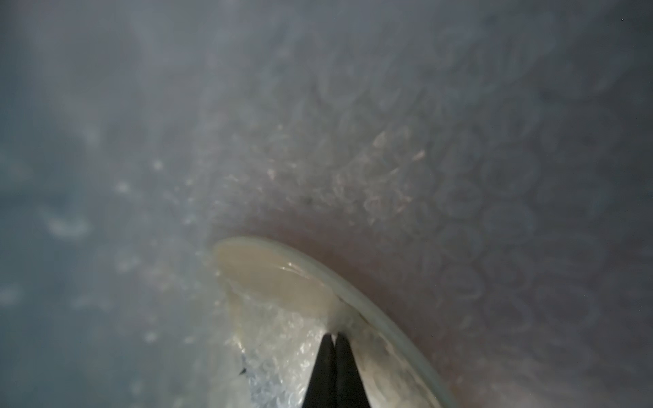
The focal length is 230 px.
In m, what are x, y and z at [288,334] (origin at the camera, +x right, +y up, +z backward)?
(-0.017, -0.054, -0.104)

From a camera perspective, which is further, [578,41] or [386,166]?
[386,166]

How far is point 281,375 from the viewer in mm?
115

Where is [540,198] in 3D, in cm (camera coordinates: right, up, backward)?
(4.4, 0.2, -4.6)

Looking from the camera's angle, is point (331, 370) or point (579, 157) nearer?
point (579, 157)

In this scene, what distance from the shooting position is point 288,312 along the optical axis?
3.95 inches

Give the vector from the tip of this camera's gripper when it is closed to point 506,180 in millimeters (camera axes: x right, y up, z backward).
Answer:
(33, 56, 46)

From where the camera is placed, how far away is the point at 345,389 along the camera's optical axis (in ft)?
0.21

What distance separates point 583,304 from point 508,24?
0.176 feet

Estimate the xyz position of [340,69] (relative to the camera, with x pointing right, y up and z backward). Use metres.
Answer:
(0.004, 0.032, -0.057)

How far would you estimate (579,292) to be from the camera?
0.05 m

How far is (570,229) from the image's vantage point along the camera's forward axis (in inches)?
1.78

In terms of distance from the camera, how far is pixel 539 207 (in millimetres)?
47

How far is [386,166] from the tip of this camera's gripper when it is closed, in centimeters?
7.1

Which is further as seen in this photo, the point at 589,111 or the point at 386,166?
the point at 386,166

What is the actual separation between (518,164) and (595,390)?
0.164 feet

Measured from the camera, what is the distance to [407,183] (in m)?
0.06

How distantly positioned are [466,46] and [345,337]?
0.290 feet

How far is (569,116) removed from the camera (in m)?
0.04

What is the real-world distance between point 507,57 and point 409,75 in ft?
0.06

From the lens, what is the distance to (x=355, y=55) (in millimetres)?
54
